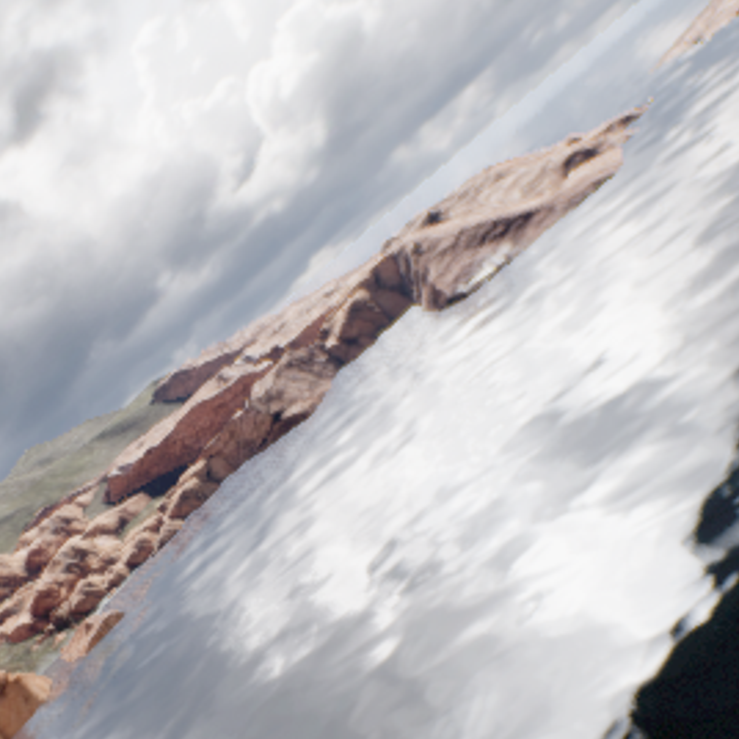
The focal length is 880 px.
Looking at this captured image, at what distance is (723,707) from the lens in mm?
33150

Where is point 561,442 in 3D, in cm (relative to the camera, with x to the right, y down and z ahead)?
(1276, 573, 6581)

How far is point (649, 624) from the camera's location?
4033cm

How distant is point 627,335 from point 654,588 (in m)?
37.0

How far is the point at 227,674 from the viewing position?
219ft

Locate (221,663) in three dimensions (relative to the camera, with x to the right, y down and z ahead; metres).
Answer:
(-12.05, 24.45, 69.96)

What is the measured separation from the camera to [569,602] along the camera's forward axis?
4590cm

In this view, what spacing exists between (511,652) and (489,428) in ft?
115

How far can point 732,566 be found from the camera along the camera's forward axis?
40741 millimetres

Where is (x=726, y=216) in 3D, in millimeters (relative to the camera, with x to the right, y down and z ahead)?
(28785, -11302, 87523)

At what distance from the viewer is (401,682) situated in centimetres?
4868

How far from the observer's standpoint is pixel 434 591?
56753 mm

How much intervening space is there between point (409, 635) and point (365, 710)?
636cm

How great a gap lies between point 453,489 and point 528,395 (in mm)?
12670

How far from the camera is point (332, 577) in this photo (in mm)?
71273

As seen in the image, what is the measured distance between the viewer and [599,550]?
1924 inches
